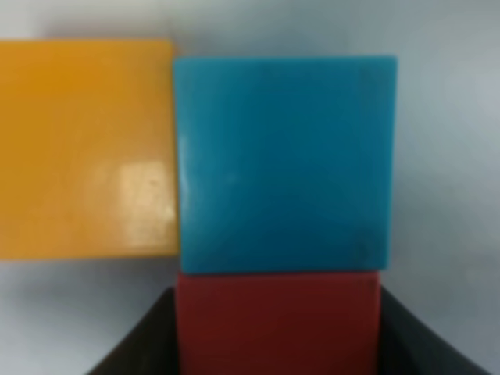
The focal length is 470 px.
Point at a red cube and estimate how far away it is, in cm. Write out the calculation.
Pixel: (277, 320)
Edge pixels: (176, 323), (378, 323)
Apparent size = 378 − 176 = 202 px
Real size ≈ 4.3 cm
Depth = focal length × real size ÷ apparent size = 470 × 4.3 ÷ 202 = 10.0 cm
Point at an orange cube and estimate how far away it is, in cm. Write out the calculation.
Pixel: (87, 149)
Edge pixels: (89, 40), (89, 257)
Apparent size = 257 − 40 = 217 px
Real size ≈ 4.6 cm
Depth = focal length × real size ÷ apparent size = 470 × 4.6 ÷ 217 = 10.0 cm
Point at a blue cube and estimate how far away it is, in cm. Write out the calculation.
Pixel: (285, 156)
Edge pixels: (178, 166), (392, 165)
Apparent size = √((392 − 178)² + (166 − 165)²) = 214 px
Real size ≈ 4.4 cm
Depth = focal length × real size ÷ apparent size = 470 × 4.4 ÷ 214 = 9.7 cm
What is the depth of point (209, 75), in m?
0.094
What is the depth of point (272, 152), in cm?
9.7
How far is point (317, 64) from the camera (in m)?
0.094
